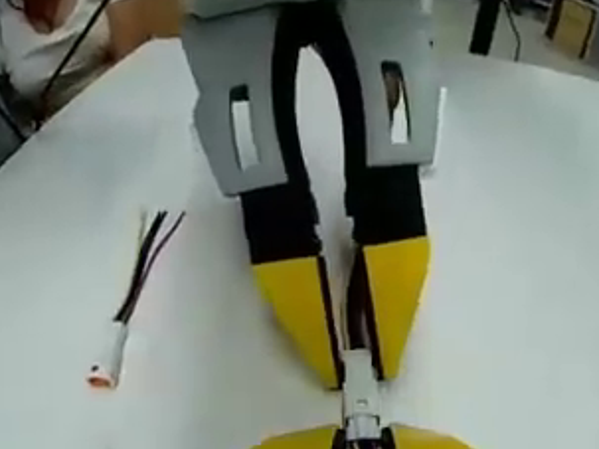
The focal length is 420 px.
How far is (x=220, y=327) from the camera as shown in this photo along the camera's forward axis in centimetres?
15.6

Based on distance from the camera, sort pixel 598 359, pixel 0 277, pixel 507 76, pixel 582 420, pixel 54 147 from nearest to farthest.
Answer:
pixel 582 420 < pixel 598 359 < pixel 0 277 < pixel 54 147 < pixel 507 76

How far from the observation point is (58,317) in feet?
0.51

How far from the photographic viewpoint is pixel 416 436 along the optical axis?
9.7 cm

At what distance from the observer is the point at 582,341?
0.14 m

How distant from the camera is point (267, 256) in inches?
4.91

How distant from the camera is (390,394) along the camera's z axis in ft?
0.43

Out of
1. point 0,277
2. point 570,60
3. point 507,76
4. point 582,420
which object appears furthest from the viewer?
point 570,60

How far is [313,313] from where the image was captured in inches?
4.92

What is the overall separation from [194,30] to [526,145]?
260mm

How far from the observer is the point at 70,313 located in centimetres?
15.8

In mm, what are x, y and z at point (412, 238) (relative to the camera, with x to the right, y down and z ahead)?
(34, 4, 121)

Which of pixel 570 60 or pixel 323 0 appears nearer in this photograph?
pixel 323 0

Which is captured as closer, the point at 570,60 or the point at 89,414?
the point at 89,414

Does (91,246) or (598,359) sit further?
(91,246)

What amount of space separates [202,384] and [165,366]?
0.02 metres

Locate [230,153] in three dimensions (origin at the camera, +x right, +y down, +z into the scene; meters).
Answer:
(-0.022, -0.022, 0.126)

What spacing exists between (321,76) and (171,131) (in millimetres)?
157

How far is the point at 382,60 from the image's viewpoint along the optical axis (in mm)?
120

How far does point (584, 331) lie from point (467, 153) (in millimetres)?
151

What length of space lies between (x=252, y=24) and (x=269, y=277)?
3.12 inches

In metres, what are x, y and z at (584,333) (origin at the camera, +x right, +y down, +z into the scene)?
(0.123, 0.047, 0.146)

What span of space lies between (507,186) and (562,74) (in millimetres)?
379
